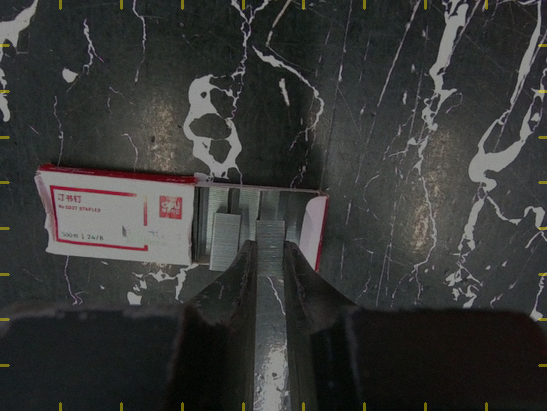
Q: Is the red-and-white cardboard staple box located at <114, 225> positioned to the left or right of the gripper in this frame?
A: Easy: left.
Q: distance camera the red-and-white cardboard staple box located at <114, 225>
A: The camera is 14.9 cm from the red-and-white cardboard staple box located at <114, 225>.
